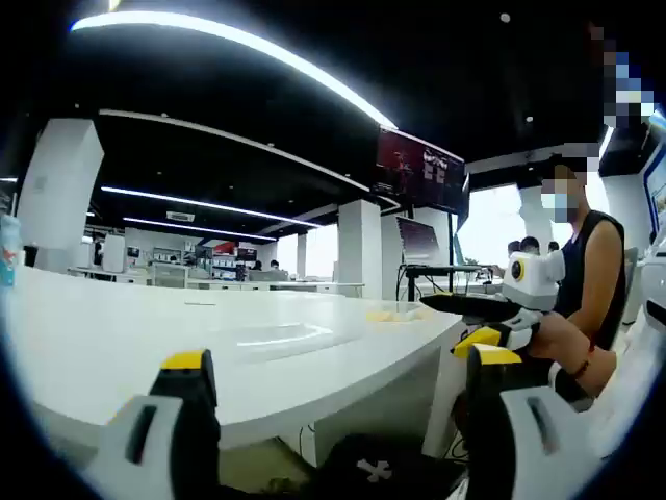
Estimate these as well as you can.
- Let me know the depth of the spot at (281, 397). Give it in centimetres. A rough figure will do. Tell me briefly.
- Close to 14 centimetres.
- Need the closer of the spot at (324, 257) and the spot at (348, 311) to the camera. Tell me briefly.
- The spot at (348, 311) is nearer.
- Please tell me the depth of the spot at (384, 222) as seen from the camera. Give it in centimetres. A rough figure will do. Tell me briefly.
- Its depth is about 537 centimetres.
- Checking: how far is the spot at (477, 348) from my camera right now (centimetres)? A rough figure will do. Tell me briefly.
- The depth is 9 centimetres.
